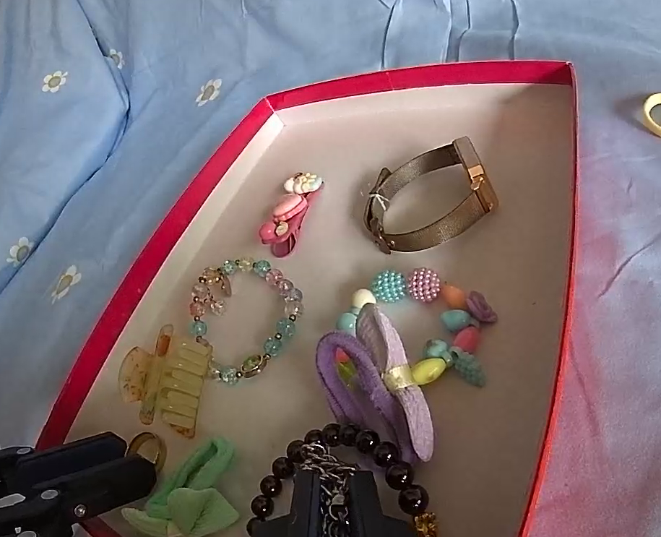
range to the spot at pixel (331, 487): 117 mm
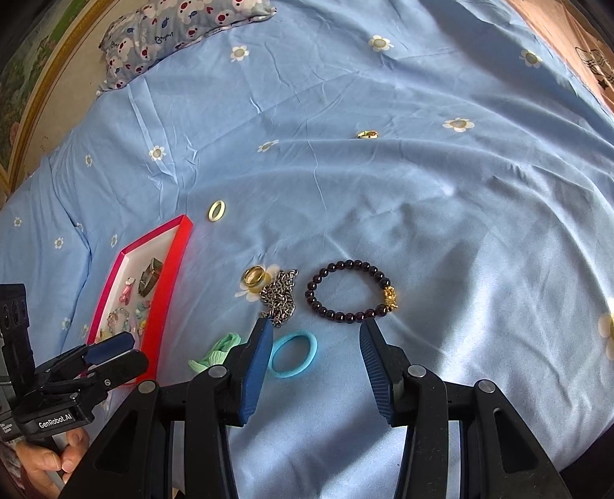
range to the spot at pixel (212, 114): 501 mm
